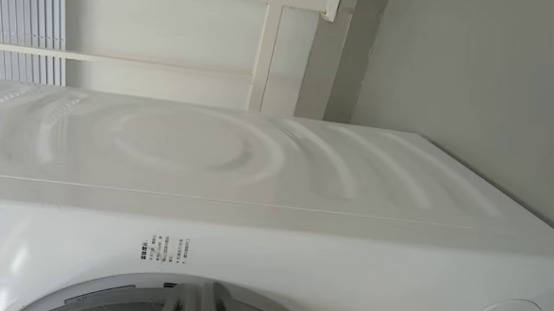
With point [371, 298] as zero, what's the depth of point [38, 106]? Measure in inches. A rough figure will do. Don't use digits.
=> seven inches
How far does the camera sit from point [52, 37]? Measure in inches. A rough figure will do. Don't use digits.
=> fifty-one inches
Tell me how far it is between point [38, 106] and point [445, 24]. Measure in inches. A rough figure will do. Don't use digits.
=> twenty-nine inches
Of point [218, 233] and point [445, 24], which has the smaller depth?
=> point [218, 233]
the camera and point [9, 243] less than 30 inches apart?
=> yep
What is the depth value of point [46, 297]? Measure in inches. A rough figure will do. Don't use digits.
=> sixteen inches
